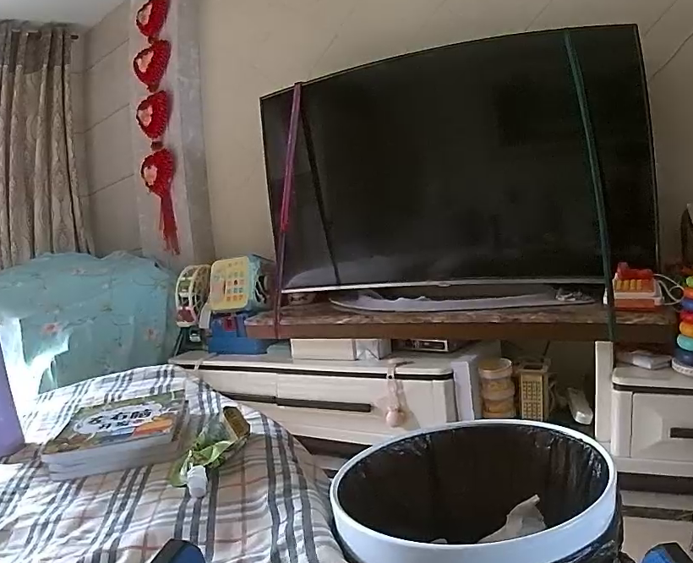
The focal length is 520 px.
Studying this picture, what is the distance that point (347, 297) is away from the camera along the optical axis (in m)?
1.736

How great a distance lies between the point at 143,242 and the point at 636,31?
6.980 ft

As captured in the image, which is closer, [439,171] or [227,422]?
[227,422]

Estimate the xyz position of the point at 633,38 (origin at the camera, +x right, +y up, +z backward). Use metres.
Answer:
(0.697, 0.678, -1.101)

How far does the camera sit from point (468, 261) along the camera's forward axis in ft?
4.805

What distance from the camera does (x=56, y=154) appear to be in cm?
251.4

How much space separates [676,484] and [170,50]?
8.142 ft

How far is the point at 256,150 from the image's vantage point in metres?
2.048

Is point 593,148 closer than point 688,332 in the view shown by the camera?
No

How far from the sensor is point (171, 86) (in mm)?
2113

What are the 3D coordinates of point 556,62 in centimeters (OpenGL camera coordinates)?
(52.3, 60.8, -121.9)

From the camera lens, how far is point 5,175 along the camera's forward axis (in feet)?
7.434

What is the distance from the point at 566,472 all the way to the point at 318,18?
1892 mm

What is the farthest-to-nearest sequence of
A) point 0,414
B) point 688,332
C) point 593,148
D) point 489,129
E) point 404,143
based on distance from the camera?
point 404,143 > point 489,129 > point 593,148 > point 688,332 > point 0,414

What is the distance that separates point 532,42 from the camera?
124.8 centimetres

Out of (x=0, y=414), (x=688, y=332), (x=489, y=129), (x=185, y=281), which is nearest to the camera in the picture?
(x=0, y=414)

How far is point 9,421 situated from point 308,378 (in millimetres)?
1025

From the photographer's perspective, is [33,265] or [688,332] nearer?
[688,332]

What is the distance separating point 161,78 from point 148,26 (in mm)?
292

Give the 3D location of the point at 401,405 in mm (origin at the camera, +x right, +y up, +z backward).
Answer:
(149, -335, -1374)

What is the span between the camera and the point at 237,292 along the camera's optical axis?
6.045ft

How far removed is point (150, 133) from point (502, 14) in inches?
59.41

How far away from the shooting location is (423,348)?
148.6cm
